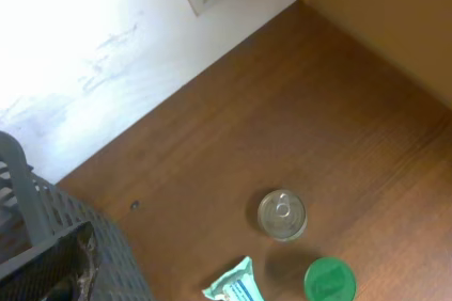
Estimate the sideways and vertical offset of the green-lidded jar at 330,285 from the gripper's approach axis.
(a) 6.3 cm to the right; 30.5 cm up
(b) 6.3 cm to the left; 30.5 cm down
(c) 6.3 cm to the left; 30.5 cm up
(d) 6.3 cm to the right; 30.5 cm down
d

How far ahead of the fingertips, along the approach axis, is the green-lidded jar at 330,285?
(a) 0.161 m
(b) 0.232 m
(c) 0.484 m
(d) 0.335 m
b

